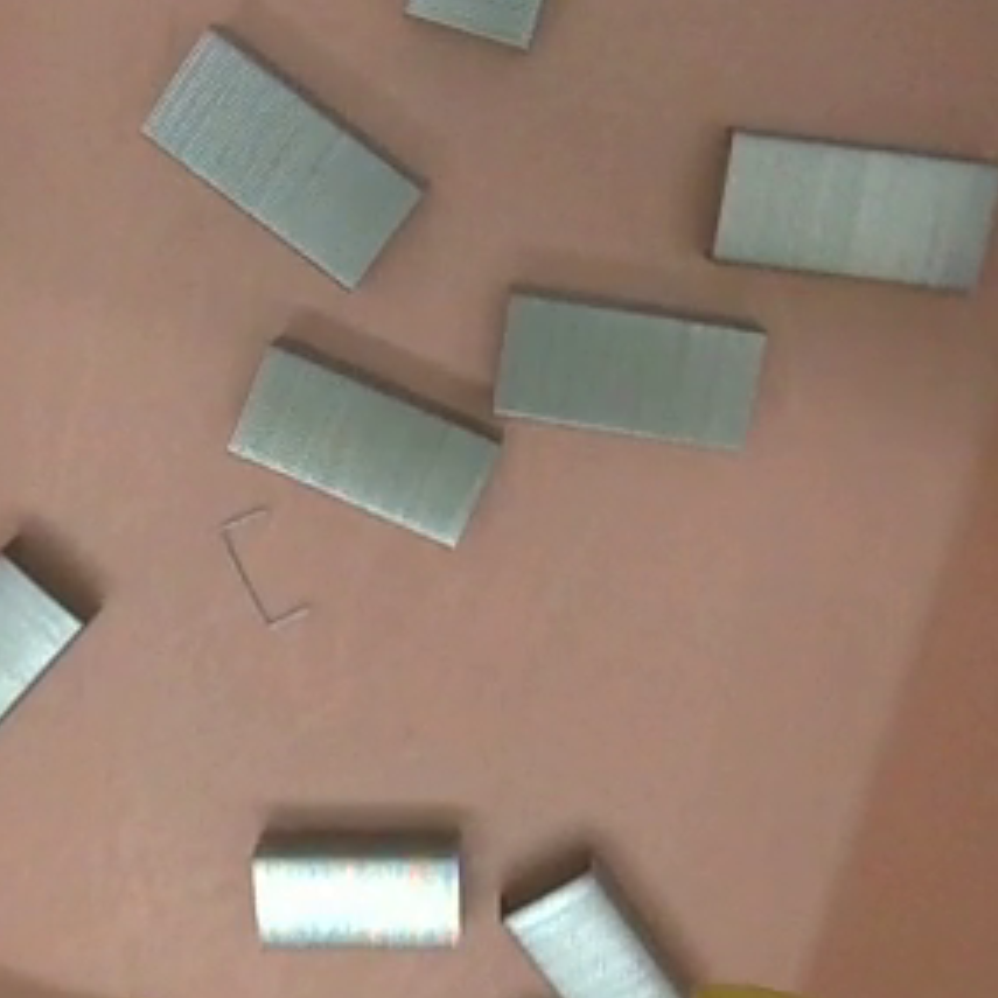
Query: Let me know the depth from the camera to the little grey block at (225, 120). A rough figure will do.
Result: 13 cm
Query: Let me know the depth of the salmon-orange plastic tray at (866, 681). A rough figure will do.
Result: 15 cm
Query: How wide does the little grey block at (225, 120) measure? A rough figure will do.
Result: 1 cm
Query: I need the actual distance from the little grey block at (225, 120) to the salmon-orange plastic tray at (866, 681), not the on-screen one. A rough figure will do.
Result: 9 cm
